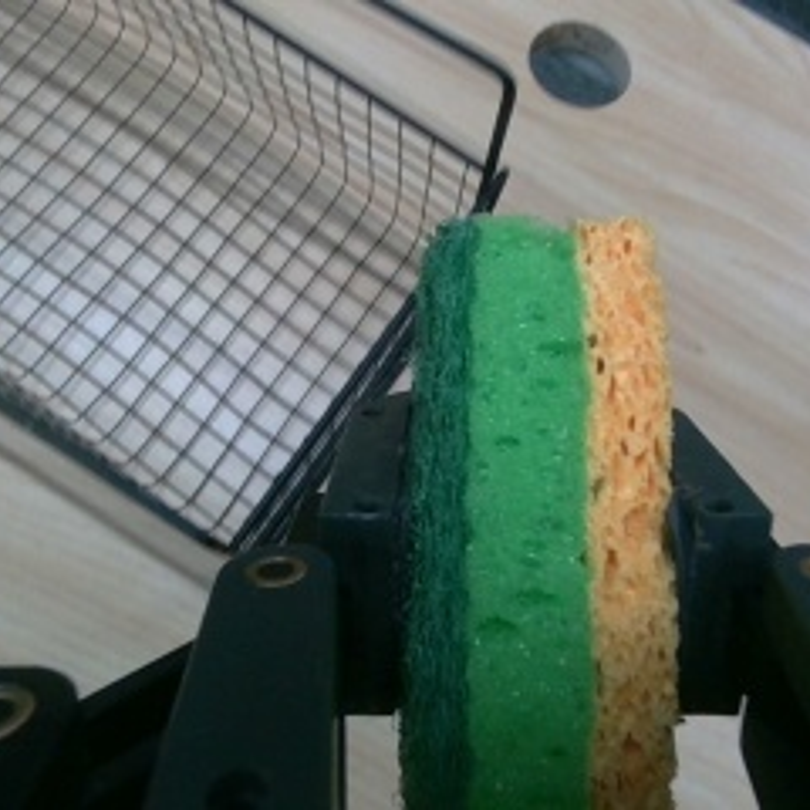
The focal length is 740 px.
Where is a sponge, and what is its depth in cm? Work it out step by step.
Position in the image: (538, 707)
Edges: (413, 511), (663, 511)
Size in the image = 663 - 413 = 250 px
Real size ≈ 2.5 cm
Depth = focal length * real size / size in the image = 740 * 2.5 / 250 = 7.4 cm
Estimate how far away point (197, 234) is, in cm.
29.3
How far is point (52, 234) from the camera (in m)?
0.285
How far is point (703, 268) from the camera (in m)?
0.322
